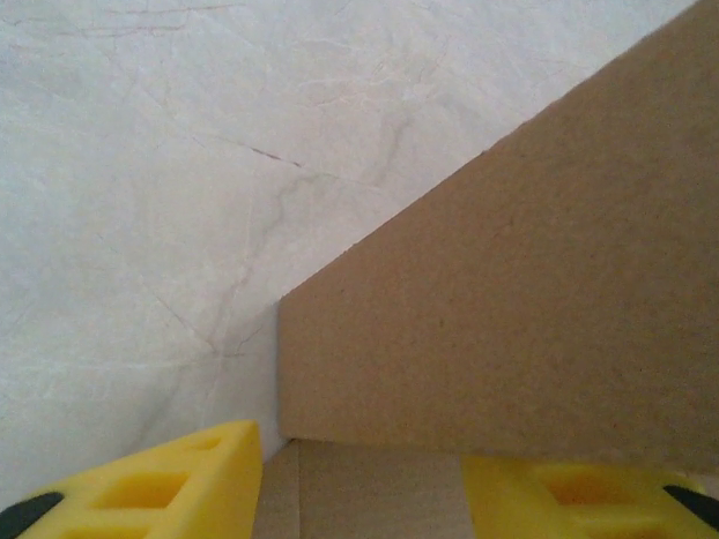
Does the camera see the spot at [91, 317] from a shorter distance than the spot at [346, 46]?
A) Yes
B) No
Answer:
A
Determine the distance from the spot at [99, 47] to the spot at [256, 476].
A) 13.3 centimetres
B) 6.3 centimetres
Answer:
A
As seen in the photo, which lies farther from the camera: the spot at [349, 214] or the spot at [256, 476]?
A) the spot at [349, 214]
B) the spot at [256, 476]
Answer:
A
If you stretched a string from the spot at [149, 307] straight to the spot at [346, 46], how long would it be?
A) 81.0 centimetres
B) 24.0 centimetres
C) 13.0 centimetres
D) 44.0 centimetres
Answer:
C
Distance from the spot at [349, 214] to the spot at [91, 317]?
A) 4.7 centimetres
B) 2.5 centimetres
C) 8.7 centimetres
D) 16.1 centimetres
Answer:
C
Is the gap between the camera and the spot at [99, 47] smaller than 30 centimetres?
A) No
B) Yes
Answer:
B
Please report the distance between the lens and the spot at [149, 307].
A) 30.2 centimetres
B) 12.3 centimetres
C) 19.3 centimetres
Answer:
B
